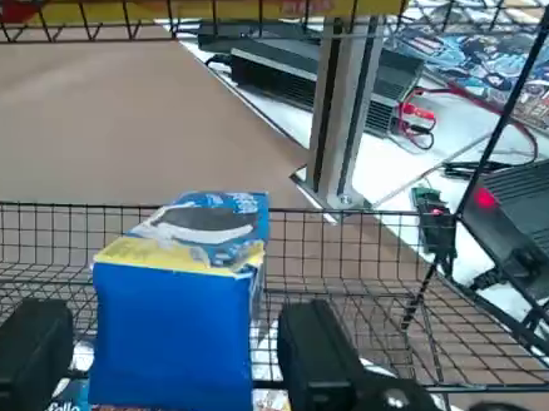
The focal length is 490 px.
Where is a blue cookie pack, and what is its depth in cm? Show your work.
Position in the image: (179, 280)
Endpoints: (97, 291), (252, 306)
Apparent size = √((252 - 97)² + (306 - 291)²) = 156 px
Actual size ≈ 5.3 cm
Depth = focal length · actual size / apparent size = 490 · 5.3 / 156 = 16.6 cm
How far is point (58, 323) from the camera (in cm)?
12.4
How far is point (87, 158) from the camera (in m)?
0.626
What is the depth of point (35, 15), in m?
0.151
